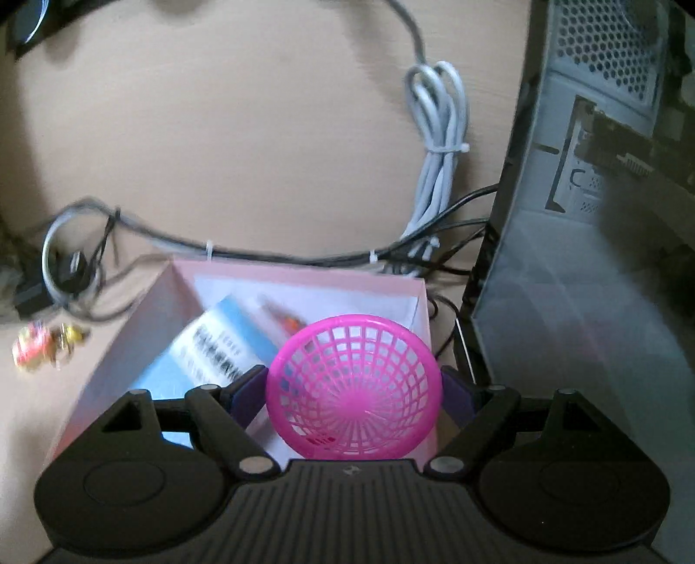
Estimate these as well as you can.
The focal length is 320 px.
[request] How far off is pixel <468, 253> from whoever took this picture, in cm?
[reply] 27.2
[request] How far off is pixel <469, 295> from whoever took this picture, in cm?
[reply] 23.7
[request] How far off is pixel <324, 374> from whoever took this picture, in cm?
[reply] 13.3
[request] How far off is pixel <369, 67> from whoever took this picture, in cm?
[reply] 19.4
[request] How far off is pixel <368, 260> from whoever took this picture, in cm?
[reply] 26.7
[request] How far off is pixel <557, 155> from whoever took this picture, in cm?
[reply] 15.1
